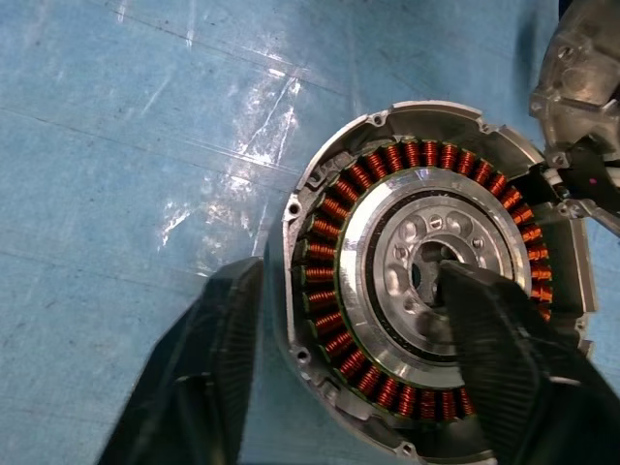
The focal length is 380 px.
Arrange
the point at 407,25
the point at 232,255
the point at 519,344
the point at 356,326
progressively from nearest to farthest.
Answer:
the point at 519,344
the point at 356,326
the point at 232,255
the point at 407,25

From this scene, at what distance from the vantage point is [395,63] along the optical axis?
0.146m

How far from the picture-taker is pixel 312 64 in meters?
0.137

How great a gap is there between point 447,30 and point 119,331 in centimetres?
16.4

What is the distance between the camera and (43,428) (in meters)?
0.099

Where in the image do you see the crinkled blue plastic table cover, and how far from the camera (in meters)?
(146, 146), 0.118 meters

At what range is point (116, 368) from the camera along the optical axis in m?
0.106

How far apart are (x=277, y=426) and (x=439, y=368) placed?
0.164ft

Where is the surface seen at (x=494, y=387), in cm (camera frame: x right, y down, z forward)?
(3.7, 2.9, 7.4)

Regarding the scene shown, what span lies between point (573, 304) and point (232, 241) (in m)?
0.103

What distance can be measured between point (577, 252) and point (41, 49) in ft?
0.554

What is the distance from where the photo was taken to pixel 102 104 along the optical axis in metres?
0.116

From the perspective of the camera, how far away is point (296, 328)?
3.95 inches

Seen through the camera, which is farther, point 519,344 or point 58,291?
point 58,291

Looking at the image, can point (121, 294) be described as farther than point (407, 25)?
No

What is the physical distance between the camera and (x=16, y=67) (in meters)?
0.111

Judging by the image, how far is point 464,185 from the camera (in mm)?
108

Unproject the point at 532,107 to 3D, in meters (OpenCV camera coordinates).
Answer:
(0.082, -0.046, 0.136)
